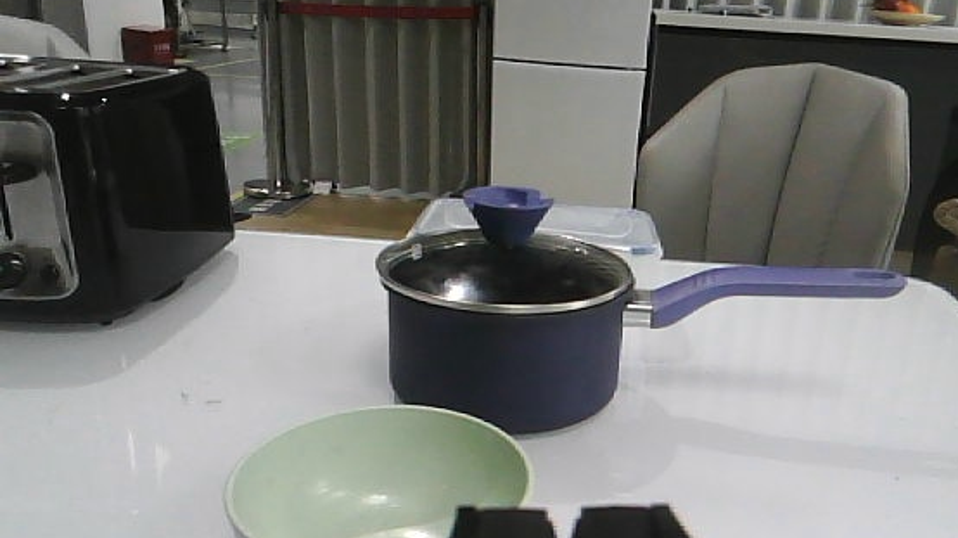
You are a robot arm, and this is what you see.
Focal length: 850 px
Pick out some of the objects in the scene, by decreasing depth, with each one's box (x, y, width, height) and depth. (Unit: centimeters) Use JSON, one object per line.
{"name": "beige chair", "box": [635, 64, 275, 204], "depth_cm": 156.5}
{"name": "black toaster", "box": [0, 55, 233, 267], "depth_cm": 63.0}
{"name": "dark blue saucepan", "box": [377, 230, 527, 204], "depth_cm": 50.6}

